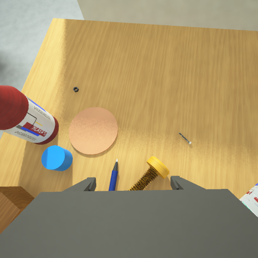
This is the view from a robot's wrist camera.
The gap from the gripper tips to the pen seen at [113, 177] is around 14 cm.
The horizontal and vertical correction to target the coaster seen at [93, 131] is 7 cm to the left and 1 cm up.
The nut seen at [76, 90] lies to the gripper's left.
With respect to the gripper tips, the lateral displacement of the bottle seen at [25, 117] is 15 cm to the left.
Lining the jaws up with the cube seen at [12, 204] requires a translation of 17 cm to the left and 7 cm down.
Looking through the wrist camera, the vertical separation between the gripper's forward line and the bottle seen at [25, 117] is 4 cm up.
